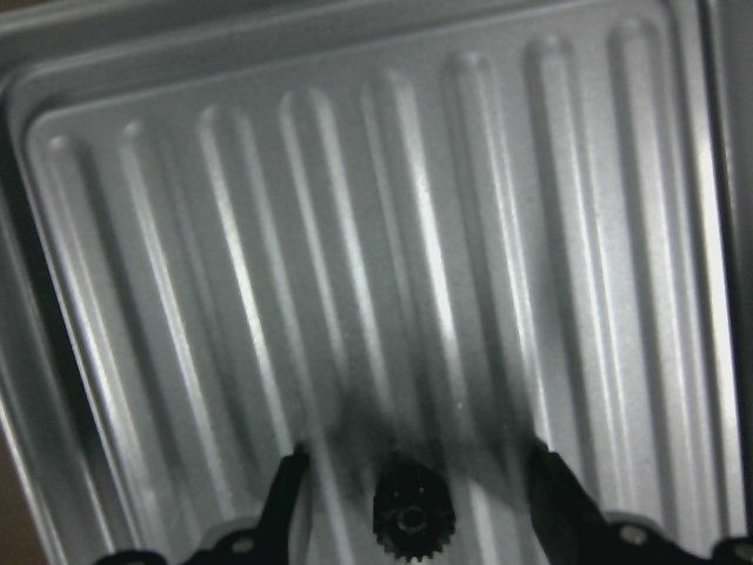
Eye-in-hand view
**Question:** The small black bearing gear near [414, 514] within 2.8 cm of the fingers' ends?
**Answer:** yes

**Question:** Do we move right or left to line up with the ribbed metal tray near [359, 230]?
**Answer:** left

